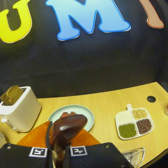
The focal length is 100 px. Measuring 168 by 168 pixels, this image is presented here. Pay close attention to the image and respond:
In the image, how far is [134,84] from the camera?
1.666ft

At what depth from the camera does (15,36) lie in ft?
1.188

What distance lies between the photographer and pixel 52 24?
0.349 meters

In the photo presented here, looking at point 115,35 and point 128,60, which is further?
point 128,60

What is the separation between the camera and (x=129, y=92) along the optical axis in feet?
1.619

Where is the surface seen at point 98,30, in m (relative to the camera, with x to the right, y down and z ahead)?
(0.081, -0.251, 0.359)

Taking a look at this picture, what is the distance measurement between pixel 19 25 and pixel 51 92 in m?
0.477

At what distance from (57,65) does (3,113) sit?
346 mm

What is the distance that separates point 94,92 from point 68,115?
209 mm

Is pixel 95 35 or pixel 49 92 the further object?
pixel 49 92

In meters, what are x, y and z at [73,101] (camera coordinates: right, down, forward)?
(-0.052, 0.107, 0.516)

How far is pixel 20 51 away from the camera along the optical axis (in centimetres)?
41.0

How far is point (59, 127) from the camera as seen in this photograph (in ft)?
0.234

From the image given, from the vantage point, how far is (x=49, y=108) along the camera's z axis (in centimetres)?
48.6

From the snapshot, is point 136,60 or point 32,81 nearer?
point 136,60

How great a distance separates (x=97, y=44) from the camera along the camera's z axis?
15.52 inches

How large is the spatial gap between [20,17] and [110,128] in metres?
0.719
